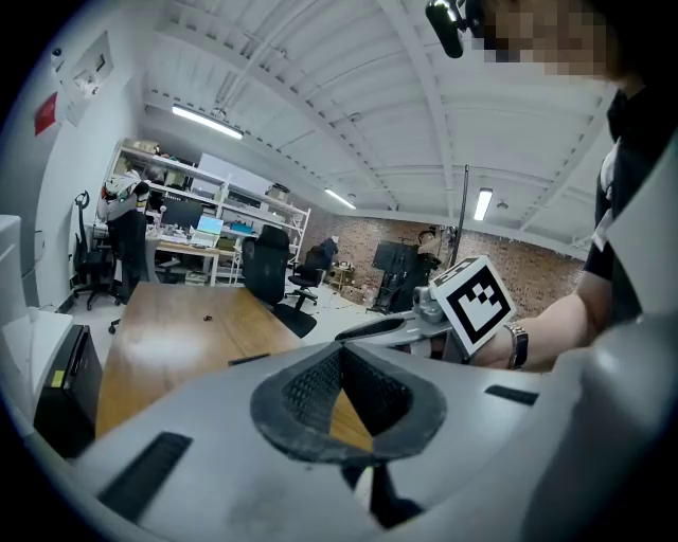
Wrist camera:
point (x=199, y=354) camera distance (feet): 1
point (x=284, y=200) camera distance (feet): 10
point (x=363, y=247) camera distance (feet): 16
point (x=431, y=143) camera distance (feet): 6
